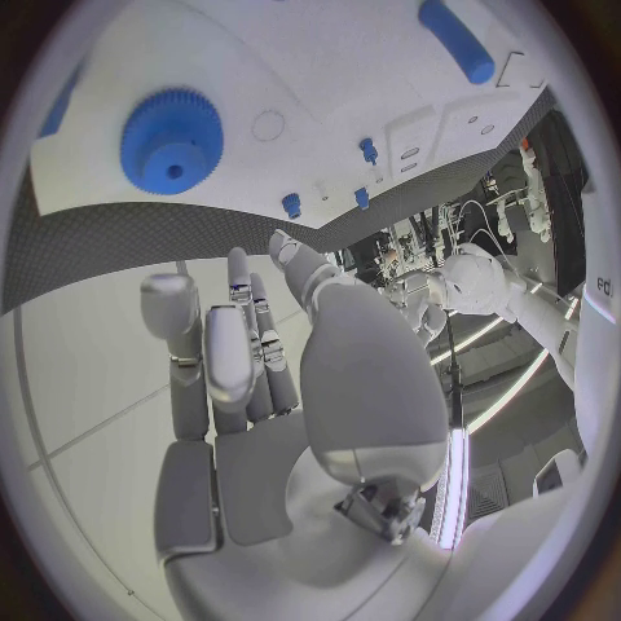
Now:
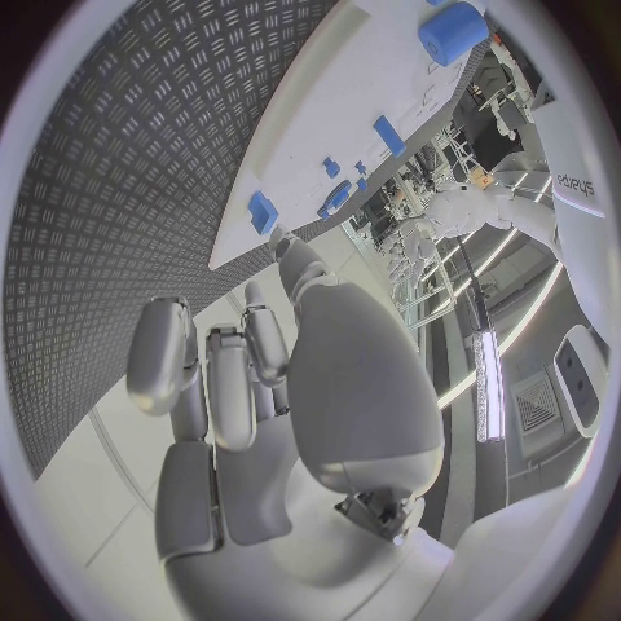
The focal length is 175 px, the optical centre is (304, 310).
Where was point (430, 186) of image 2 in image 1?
[429, 254]
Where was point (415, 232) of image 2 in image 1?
[425, 291]
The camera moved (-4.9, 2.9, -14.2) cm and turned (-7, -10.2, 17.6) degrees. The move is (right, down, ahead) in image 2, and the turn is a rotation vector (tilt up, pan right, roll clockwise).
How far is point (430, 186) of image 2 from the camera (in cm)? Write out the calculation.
Match in image 1: (429, 254)
Lens distortion: too large to triangulate
Depth by eye ≈ 66.4 cm
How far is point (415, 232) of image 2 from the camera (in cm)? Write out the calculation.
Match in image 1: (425, 291)
Lens distortion: too large to triangulate
Depth by eye ≈ 34.1 cm
